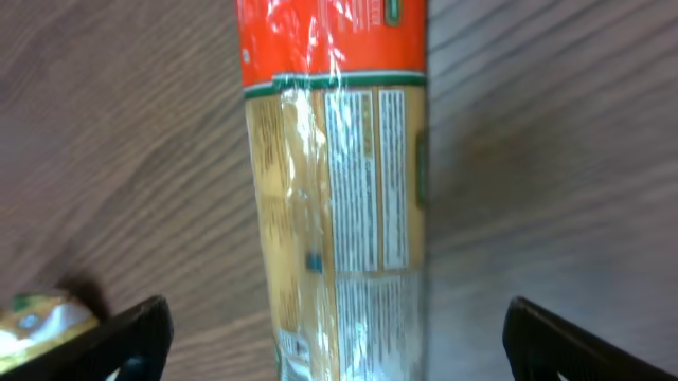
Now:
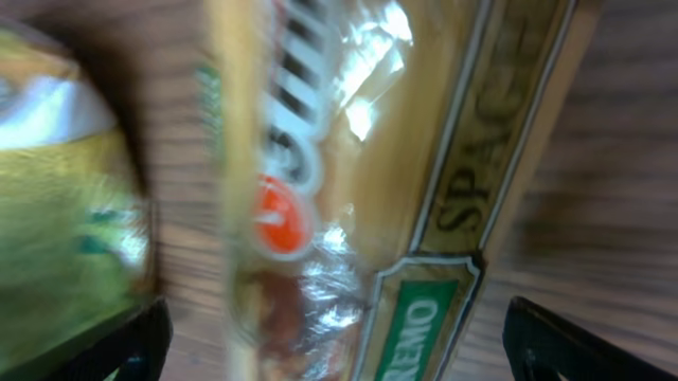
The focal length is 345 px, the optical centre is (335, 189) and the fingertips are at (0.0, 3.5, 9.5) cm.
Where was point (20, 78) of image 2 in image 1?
[43, 312]
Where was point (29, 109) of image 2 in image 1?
[47, 323]
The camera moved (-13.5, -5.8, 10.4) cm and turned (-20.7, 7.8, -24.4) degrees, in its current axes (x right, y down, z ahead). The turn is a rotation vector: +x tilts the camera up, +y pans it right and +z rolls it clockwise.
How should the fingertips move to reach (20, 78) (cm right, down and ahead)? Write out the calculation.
Same point in image 1: (43, 312)
Lens distortion: too large to triangulate
Depth ≈ 10.5 cm
Right of the camera = (x - centre x) · depth / focal length = (20 - 335) · 10.5 / 345 = -9.6 cm
Down from the camera = (y - centre y) · depth / focal length = (78 - 189) · 10.5 / 345 = -3.4 cm
Offset = (right, down, depth) - fingertips = (-9.6, -3.4, 10.5) - (0.0, 3.5, 9.5) = (-9.6, -6.9, 1.0) cm
Between the fingers? no
